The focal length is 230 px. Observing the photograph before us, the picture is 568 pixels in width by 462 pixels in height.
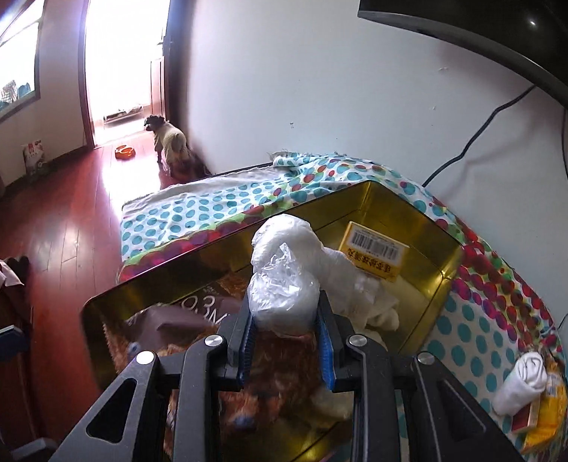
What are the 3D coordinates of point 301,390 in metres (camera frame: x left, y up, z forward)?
(-0.009, -0.083, 0.098)

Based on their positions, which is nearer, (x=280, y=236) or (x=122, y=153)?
(x=280, y=236)

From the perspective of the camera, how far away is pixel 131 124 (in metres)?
2.35

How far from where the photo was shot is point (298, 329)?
9.5 centimetres

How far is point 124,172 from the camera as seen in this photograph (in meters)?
1.52

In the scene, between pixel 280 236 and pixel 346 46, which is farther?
pixel 346 46

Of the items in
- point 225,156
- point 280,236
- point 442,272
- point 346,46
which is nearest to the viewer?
point 280,236

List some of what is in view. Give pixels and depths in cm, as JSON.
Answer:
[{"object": "open tin box", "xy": [447, 261], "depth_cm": 22.9}]

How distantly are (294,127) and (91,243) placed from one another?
1.21 meters

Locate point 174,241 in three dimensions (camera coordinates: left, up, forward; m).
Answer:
(0.120, -0.011, 0.233)

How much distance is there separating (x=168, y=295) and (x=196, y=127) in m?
1.50

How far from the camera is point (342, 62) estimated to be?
417 millimetres

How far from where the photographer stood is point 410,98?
33.4cm

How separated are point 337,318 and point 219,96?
1.16 m

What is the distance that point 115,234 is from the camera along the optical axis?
102.9cm

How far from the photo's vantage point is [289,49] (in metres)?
0.52

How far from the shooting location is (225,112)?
95.0 centimetres

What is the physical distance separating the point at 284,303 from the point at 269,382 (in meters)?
0.04
